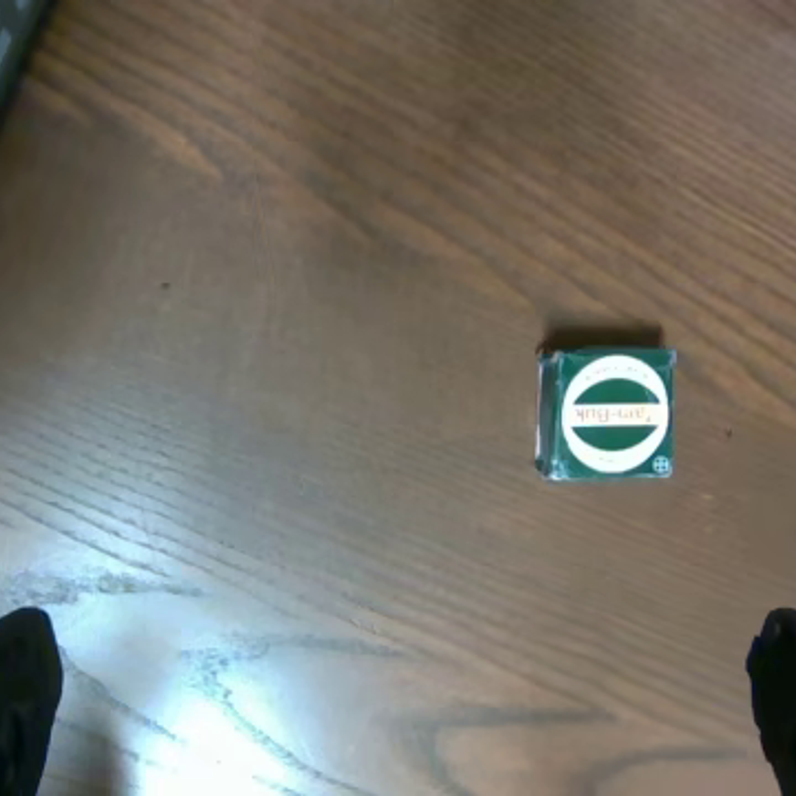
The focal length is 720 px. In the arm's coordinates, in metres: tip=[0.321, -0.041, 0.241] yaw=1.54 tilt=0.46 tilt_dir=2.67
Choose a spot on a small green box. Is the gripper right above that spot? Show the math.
Small green box: pixel (606, 385)
Going straight down, the gripper lands at: (284, 447)
Offset right in the image ≈ 0.150 m
Offset up in the image ≈ 0.031 m
Image right, in the arm's axes = (cos(yaw), sin(yaw)) = (cos(1.54), sin(1.54)) = (0.031, 1.000)
Image up, in the arm's axes = (-sin(yaw), cos(yaw)) = (-1.000, 0.031)
Move = offset right * image right + offset up * image up = 0.150 * (0.031, 1.000) + 0.031 * (-1.000, 0.031) = (-0.026, 0.151) m
New position = tip + move = (0.321, -0.041) + (-0.026, 0.151) = (0.295, 0.110) m
Length of the move = sqrt((-0.026)^2 + 0.151^2) = 0.153 m
Lined up (within 0.02 m)? 0.153 >= 0.02, so no
